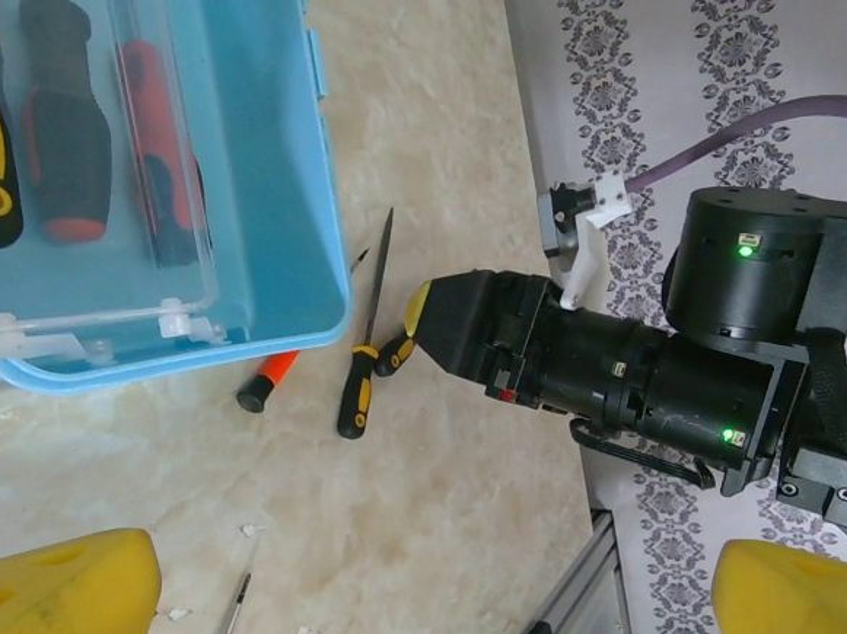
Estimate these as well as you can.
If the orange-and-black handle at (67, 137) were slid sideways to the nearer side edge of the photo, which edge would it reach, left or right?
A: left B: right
A
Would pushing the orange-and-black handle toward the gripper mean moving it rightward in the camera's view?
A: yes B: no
A
